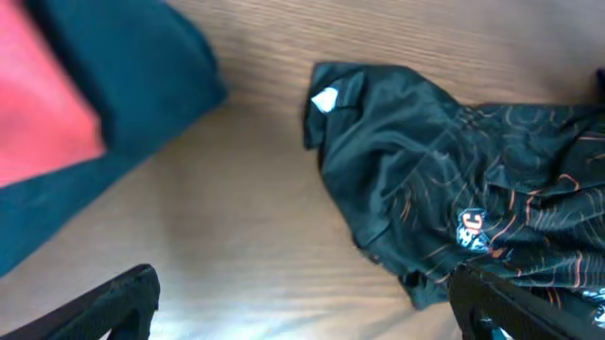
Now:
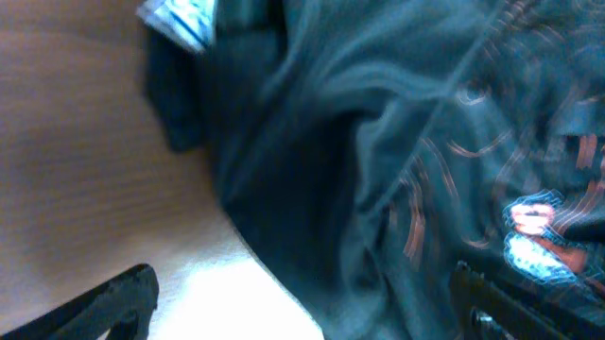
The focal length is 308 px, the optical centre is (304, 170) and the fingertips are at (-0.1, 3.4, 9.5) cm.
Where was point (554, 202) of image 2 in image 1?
[483, 215]
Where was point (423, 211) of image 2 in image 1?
[411, 201]
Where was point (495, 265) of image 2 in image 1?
[450, 241]
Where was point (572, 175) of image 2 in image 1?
[499, 211]
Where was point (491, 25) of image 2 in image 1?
[453, 124]
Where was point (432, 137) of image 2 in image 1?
[420, 170]
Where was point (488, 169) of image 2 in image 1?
[449, 193]
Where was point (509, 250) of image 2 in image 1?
[459, 235]
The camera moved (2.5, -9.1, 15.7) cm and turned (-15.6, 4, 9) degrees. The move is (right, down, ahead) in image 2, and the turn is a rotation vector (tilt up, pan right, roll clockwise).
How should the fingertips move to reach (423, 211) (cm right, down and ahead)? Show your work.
In image 1: (411, 201)
Lens distortion: small
Without the rotation = (411, 201) rotated by (15.6, -4, -9) degrees = (386, 102)
Shift in y = 102 − 211 = -109 px
Pixels from centre = 102 − 170 = -68 px
Depth = (focal length × move down − pixels from centre × move ahead) ÷ shift = (308 × (-9.1) − (-68) × 15.7) ÷ (-109) = (-2802.8 − (-1067.6)) ÷ (-109) = -1735.2 ÷ (-109) = 15.9 cm
Right of the camera = (x − centre x) × depth ÷ focal length = (423 − 304) × 15.9 ÷ 308 = 6.1 cm
Down from the camera = (y − centre y) × depth ÷ focal length = (211 − 170) × 15.9 ÷ 308 = 2.1 cm
From the fingertips = (right, down, depth) − fingertips = (6.1, 2.1, 15.9) − (-0.1, 3.4, 9.5) = (6.2, -1.3, 6.4) cm
If I closed now, would that point be between the fingertips? no
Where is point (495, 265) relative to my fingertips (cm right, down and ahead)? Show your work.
In image 1: (450, 241)
Lens distortion: small
Without the rotation = (450, 241) rotated by (15.6, -4, -9) degrees = (425, 135)
Shift in y = 135 − 265 = -130 px
Pixels from centre = 135 − 170 = -35 px
Depth = (focal length × move down − pixels from centre × move ahead) ÷ shift = (308 × (-9.1) − (-35) × 15.7) ÷ (-130) = (-2802.8 − (-549.5)) ÷ (-130) = -2253.3 ÷ (-130) = 17.3 cm
Right of the camera ≈ 10.9 cm
Down from the camera ≈ 5.4 cm
From the fingertips = (right, down, depth) − fingertips = (10.9, 5.4, 17.3) − (-0.1, 3.4, 9.5) = (11.0, 2.0, 7.8) cm
If I closed now, would that point be between the fingertips? no
